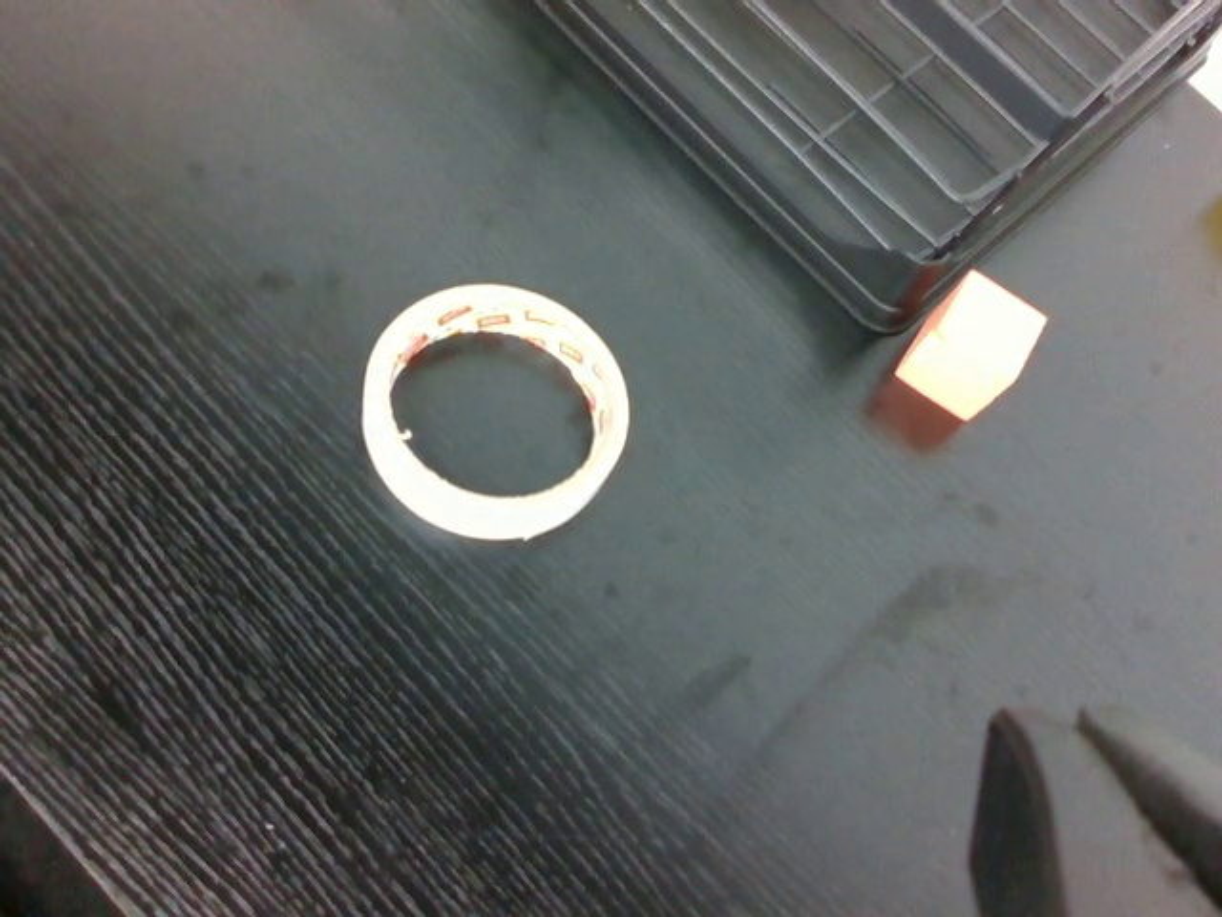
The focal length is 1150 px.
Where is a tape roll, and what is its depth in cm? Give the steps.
Position in the image: (485, 306)
Endpoints: (363, 412), (629, 412)
Span in pixels = 629 − 363 = 266 px
True span ≈ 9.3 cm
Distance from the camera = focal length × true span / span in pixels = 1150 × 9.3 / 266 = 40.2 cm
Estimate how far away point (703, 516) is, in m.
0.43
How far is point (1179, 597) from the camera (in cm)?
47.5
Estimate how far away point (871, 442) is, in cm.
46.4
